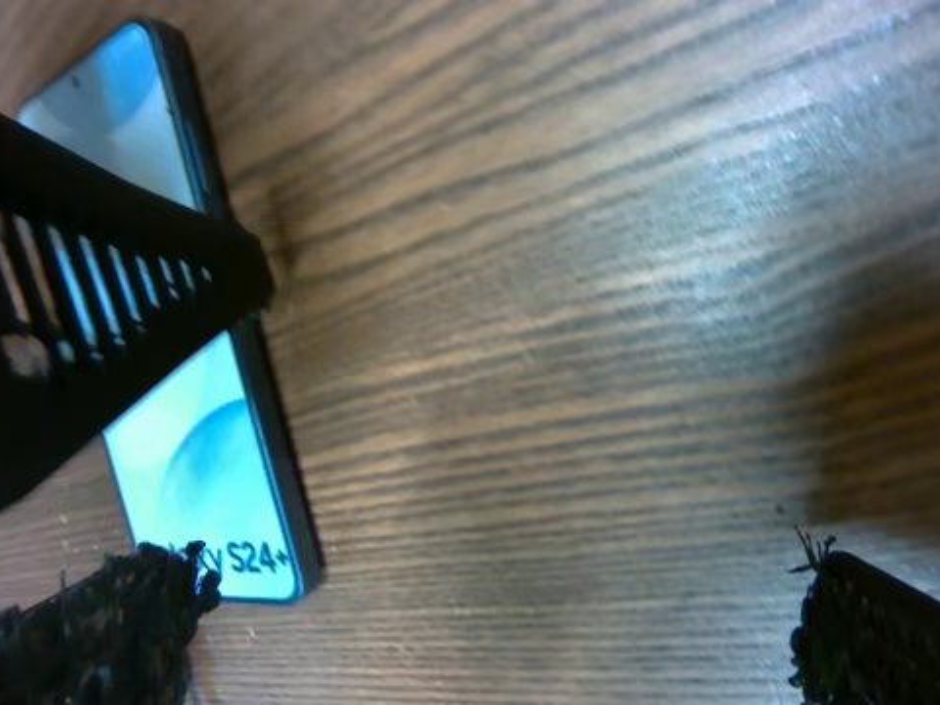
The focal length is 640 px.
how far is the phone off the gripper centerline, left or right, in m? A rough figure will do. left: 0.08 metres
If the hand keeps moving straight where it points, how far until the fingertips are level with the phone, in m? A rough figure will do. approximately 0.07 metres
